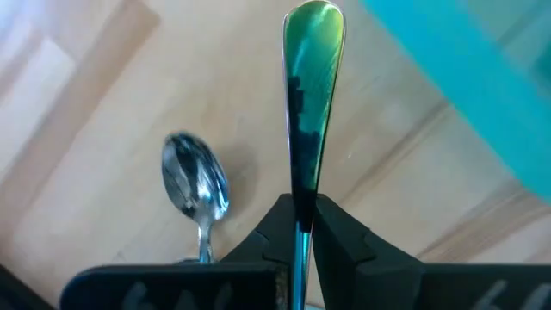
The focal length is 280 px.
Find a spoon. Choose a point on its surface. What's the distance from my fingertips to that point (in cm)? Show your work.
Where the fingertips would meet: at (303, 206), depth ≈ 11.0 cm
Spoon: at (194, 177), depth ≈ 14.9 cm
Ahead = object depth − fingertip depth = 14.9 − 11.0 = 3.9 cm
Right of the fingertips ≈ -5.5 cm
Down from the fingertips ≈ -0.8 cm
Distance = √(ahead² + right² + down²) = √(3.9² + (-5.5)² + (-0.8)²) = 6.8 cm
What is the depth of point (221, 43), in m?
0.15
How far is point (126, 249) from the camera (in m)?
0.18
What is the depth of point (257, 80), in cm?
15.3
